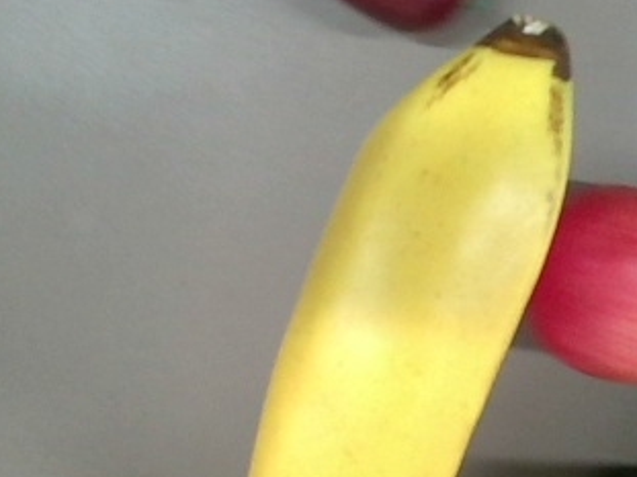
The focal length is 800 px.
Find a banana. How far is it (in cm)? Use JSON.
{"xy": [431, 254], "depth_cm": 12.0}
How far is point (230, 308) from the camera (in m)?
0.356
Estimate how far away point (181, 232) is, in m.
0.348
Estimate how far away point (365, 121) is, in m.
0.332
